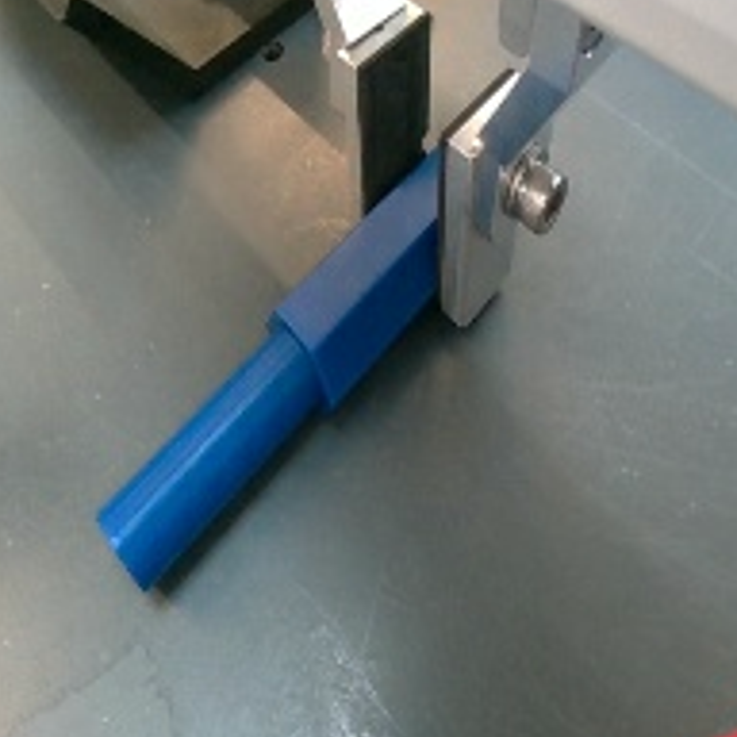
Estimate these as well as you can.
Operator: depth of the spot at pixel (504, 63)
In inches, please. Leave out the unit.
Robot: 7.3
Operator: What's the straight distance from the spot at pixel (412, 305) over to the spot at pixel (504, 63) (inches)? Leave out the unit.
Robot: 3.0
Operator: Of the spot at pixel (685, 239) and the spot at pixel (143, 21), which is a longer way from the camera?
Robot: spot at pixel (143, 21)
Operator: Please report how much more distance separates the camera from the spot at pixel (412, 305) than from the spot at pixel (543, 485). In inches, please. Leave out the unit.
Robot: 0.8
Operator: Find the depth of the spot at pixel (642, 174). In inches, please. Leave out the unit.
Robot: 6.5
